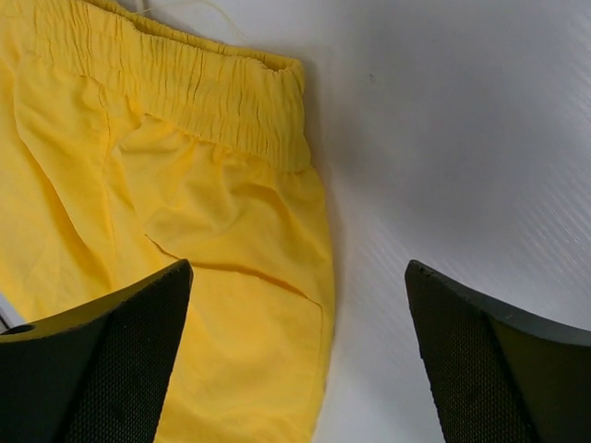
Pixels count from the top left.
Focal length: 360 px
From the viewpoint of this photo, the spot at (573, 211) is 14.8 centimetres away.
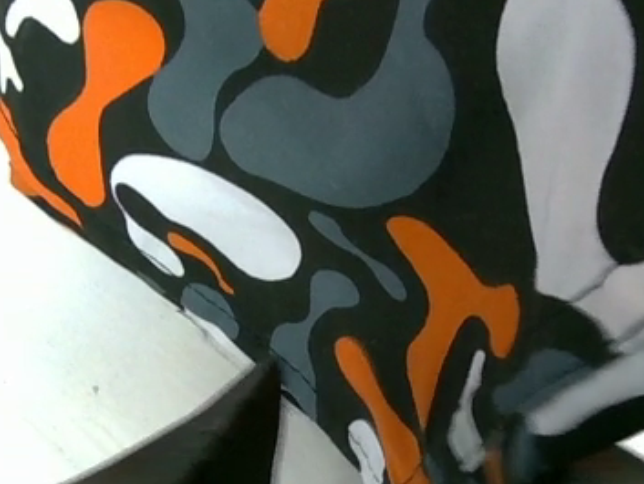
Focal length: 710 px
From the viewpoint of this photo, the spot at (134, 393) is 20.5 centimetres away.
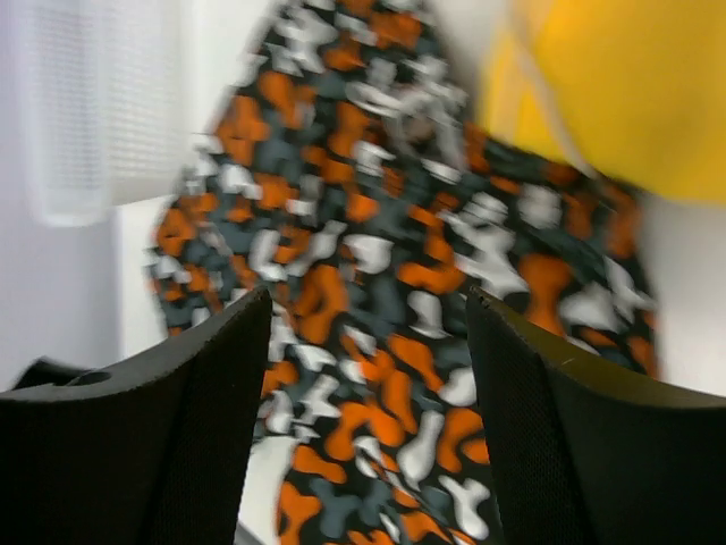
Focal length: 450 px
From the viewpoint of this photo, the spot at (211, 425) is 9.1 centimetres away.
